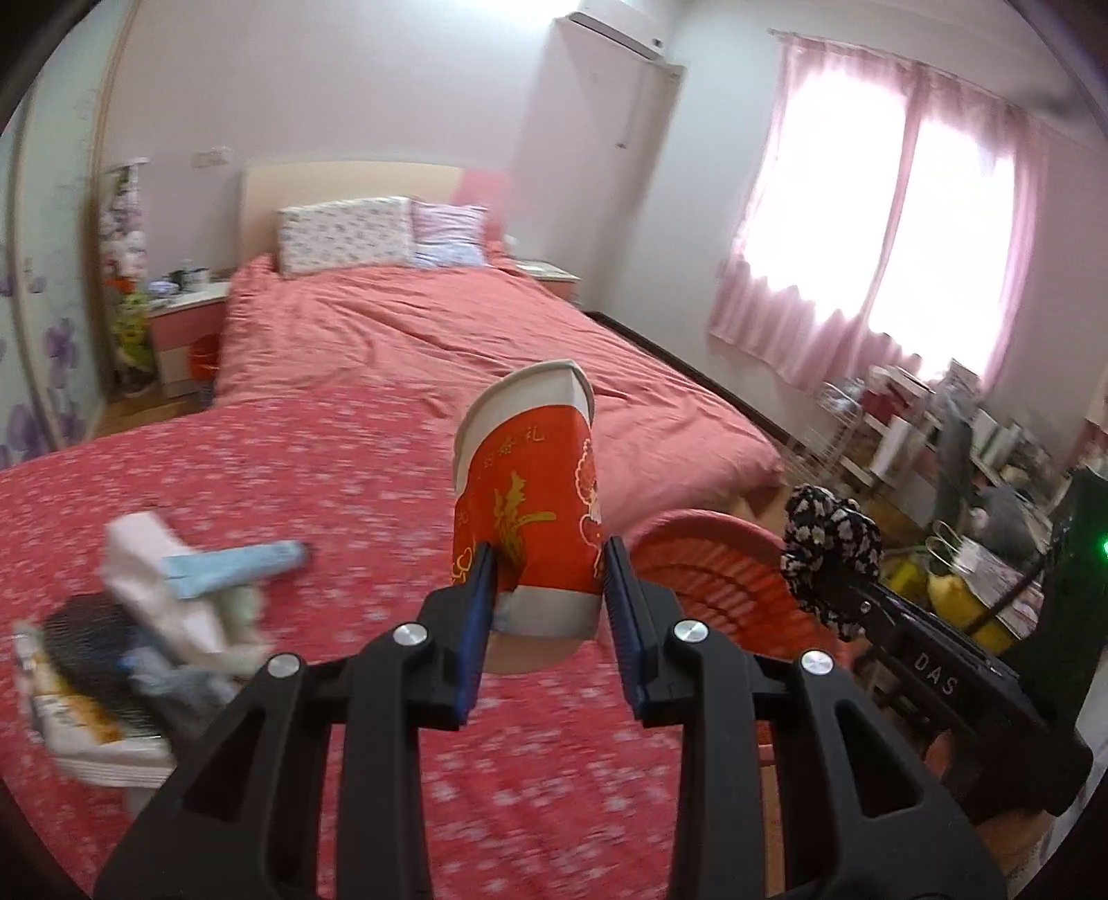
Q1. Which has fewer pixel columns between it and the image's left edge: the red worktop at column 278, row 484 or the red paper cup at column 530, row 498?
A1. the red worktop

Q2. Which way should the red worktop at column 278, row 484 be pushed to move it toward the nearest side edge of the photo, left or right?
A2. left

